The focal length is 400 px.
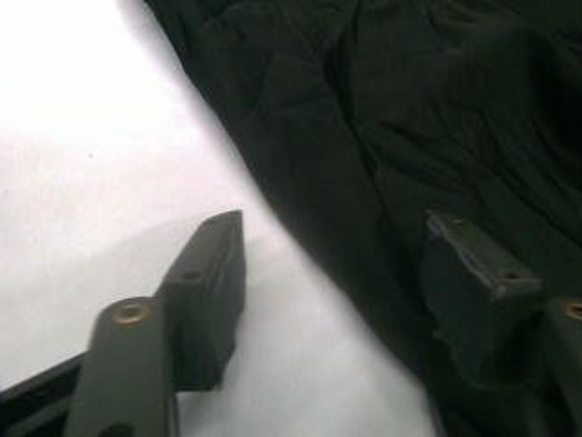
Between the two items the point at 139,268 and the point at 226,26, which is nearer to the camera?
the point at 139,268

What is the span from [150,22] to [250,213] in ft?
0.303

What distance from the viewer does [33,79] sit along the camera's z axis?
0.428 ft

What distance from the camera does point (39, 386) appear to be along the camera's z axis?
0.058 metres

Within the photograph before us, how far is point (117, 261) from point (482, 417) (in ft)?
0.321

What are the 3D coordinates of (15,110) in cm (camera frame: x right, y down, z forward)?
(-8.6, -3.4, 12.4)

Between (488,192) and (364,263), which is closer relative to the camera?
(364,263)

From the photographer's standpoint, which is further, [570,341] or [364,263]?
[364,263]

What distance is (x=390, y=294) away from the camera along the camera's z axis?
98 mm

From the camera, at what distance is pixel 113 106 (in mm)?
131

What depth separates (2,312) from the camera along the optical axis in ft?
0.315

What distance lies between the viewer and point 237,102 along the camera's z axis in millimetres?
126

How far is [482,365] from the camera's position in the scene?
2.76 inches

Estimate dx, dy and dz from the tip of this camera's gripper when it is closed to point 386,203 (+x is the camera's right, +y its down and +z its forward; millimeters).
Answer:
(17, -12, 2)

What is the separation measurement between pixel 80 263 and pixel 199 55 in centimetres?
7.9

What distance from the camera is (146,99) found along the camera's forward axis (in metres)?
0.135

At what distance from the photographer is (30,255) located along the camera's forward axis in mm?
103

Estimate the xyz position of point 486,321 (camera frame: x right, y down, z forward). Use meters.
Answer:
(0.034, 0.018, 0.068)

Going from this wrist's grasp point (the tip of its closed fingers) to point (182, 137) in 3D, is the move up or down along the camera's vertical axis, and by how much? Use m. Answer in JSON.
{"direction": "up", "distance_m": 0.034}

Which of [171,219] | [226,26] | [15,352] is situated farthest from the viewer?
[226,26]

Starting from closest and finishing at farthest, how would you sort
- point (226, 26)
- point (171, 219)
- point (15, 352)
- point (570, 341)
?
point (570, 341) < point (15, 352) < point (171, 219) < point (226, 26)

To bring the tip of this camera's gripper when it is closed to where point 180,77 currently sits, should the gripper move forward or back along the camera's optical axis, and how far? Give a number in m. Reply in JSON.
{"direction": "forward", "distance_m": 0.025}

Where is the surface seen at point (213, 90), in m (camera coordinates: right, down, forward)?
(-0.025, -0.042, 0.129)

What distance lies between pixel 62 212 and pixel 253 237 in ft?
0.176

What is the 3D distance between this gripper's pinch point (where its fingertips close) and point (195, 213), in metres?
0.040

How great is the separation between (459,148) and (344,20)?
0.239 ft

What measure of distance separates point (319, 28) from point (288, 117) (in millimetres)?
59
